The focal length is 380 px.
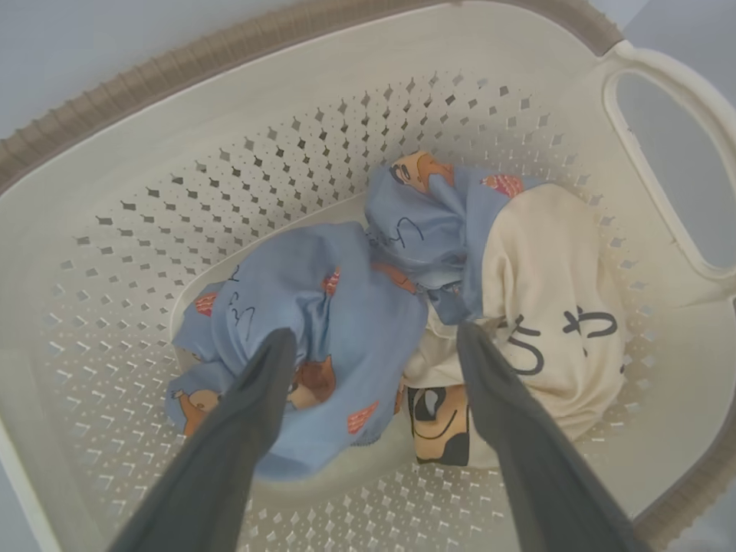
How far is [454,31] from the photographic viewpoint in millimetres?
172

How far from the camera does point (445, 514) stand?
0.184 m

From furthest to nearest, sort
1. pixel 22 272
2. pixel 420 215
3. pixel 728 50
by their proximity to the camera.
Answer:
pixel 728 50 → pixel 420 215 → pixel 22 272

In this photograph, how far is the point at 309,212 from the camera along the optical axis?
260mm

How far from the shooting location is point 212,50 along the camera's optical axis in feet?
0.505

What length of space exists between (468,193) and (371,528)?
19.3cm

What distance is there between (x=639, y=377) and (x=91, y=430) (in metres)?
0.258

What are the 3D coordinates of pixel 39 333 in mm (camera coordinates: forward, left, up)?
(165, 142, -25)

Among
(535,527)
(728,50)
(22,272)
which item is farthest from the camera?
(728,50)

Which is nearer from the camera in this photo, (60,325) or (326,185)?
(60,325)

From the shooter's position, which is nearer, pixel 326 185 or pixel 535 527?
pixel 535 527

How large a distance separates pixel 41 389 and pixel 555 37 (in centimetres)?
26.7

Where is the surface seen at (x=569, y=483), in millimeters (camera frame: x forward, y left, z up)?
(57, -33, -34)

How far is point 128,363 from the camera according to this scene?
0.681 feet

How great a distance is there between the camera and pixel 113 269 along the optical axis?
0.656ft

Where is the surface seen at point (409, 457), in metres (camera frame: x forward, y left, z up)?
(0.242, -0.028, -0.121)

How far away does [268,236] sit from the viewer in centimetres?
26.2

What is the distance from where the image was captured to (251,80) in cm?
16.3

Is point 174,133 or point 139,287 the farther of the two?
point 139,287

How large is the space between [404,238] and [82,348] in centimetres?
17.0

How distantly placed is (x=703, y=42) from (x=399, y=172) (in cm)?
34.2

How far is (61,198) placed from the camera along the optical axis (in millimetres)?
158

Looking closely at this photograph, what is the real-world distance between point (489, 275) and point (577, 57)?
0.104m
